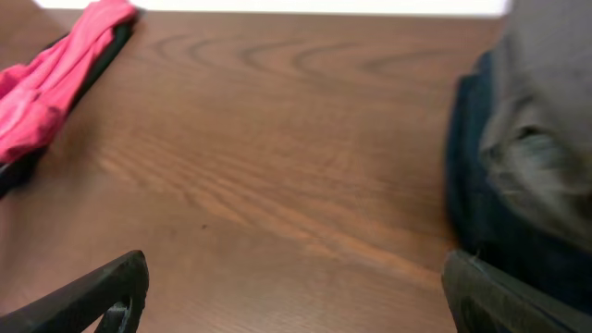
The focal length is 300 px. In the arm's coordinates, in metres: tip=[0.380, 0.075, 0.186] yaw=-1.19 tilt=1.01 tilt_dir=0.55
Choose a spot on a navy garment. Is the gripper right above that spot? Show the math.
Navy garment: pixel (500, 239)
Spot straight below the gripper: (354, 322)
Error right in the picture: about 0.117 m
Error up in the picture: about 0.049 m
Picture right, in the arm's axes = (cos(yaw), sin(yaw)) = (cos(-1.19), sin(-1.19)) = (0.372, -0.928)
Picture up, in the arm's axes = (-sin(yaw), cos(yaw)) = (0.928, 0.372)
Move = error right * picture right + error up * picture up = 0.117 * (0.372, -0.928) + 0.049 * (0.928, 0.372) = (0.089, -0.090) m
Goal = tip + move = (0.380, 0.075) + (0.089, -0.090) = (0.469, -0.015) m
Length of the move = sqrt(0.089^2 + (-0.090)^2) = 0.127 m
Lined up (within 0.02 m)? 0.127 >= 0.02, so no
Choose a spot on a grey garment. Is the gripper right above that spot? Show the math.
Grey garment: pixel (537, 135)
Spot straight below the gripper: (354, 322)
Error right in the picture: about 0.127 m
Error up in the picture: about 0.086 m
Picture right, in the arm's axes = (cos(yaw), sin(yaw)) = (cos(-1.19), sin(-1.19)) = (0.372, -0.928)
Picture up, in the arm's axes = (-sin(yaw), cos(yaw)) = (0.928, 0.372)
Move = error right * picture right + error up * picture up = 0.127 * (0.372, -0.928) + 0.086 * (0.928, 0.372) = (0.127, -0.086) m
Goal = tip + move = (0.380, 0.075) + (0.127, -0.086) = (0.507, -0.011) m
Length of the move = sqrt(0.127^2 + (-0.086)^2) = 0.153 m
Lined up (within 0.02 m)? 0.153 >= 0.02, so no
